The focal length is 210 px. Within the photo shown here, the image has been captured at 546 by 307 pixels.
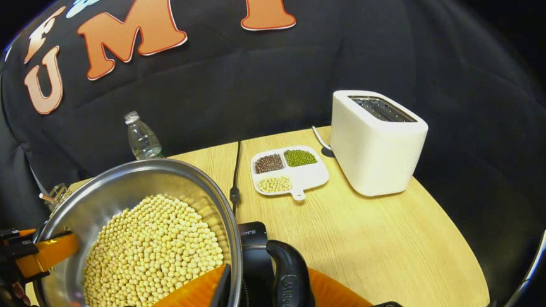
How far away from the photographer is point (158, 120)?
525mm

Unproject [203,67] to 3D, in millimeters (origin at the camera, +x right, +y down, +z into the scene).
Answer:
(-172, -258, 458)

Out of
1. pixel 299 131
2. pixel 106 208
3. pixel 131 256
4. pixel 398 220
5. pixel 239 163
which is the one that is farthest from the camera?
pixel 299 131

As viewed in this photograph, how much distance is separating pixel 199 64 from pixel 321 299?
0.553 metres

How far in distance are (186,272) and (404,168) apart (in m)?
0.350

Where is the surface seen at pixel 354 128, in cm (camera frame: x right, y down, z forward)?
(14.0, -5.2, 32.4)

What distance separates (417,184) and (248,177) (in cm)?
37.4

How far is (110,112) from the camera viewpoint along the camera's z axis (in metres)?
0.459

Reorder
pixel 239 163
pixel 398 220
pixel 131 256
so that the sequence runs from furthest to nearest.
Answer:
1. pixel 239 163
2. pixel 398 220
3. pixel 131 256

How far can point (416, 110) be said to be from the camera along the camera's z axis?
2.233 ft

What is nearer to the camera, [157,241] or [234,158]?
[157,241]

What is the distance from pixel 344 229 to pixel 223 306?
9.91 inches

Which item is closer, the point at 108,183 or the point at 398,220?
the point at 108,183

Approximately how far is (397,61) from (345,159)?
1.641 ft

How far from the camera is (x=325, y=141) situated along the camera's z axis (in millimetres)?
530

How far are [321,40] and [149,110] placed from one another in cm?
53.6

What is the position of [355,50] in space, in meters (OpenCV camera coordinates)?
(0.249, -0.357, 0.491)

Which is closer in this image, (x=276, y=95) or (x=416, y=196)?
(x=416, y=196)

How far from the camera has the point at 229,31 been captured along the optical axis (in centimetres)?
41.0

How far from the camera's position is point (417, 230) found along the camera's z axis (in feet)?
0.811

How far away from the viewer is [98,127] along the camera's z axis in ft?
1.544

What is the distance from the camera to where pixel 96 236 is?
0.551ft

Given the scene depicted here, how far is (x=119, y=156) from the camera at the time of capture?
1.841 ft
